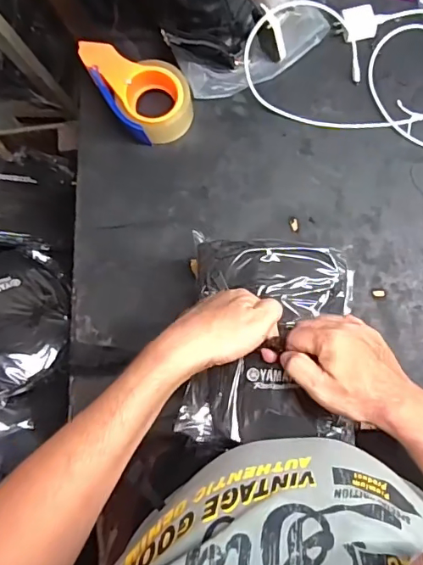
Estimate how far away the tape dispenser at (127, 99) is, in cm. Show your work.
Edge pixels: (95, 42), (166, 144)
Actual span: about 17.4 cm
Apparent span = sqrt((166 - 95)^2 + (144 - 42)^2) = 124 px
Focal length: about 470 px
Depth = focal length * actual span / apparent span = 470 * 17.4 / 124 = 66.0 cm
